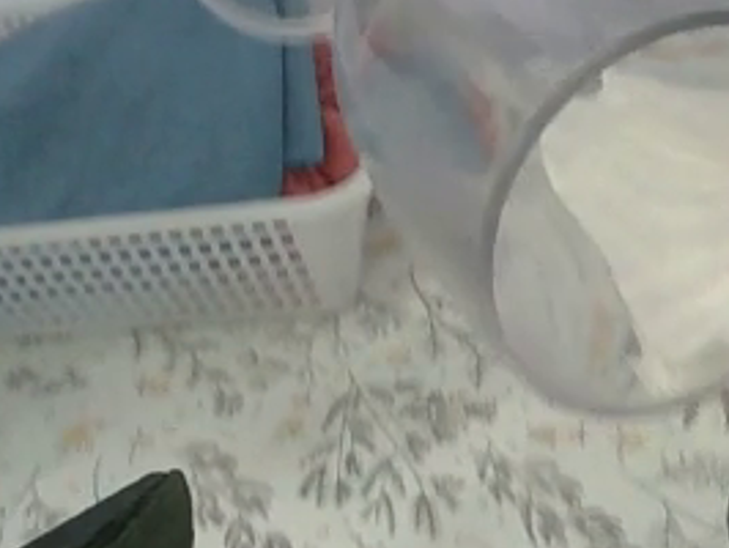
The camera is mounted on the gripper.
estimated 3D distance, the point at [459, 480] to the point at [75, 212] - 287mm
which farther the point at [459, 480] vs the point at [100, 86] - the point at [100, 86]
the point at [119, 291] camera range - 580mm
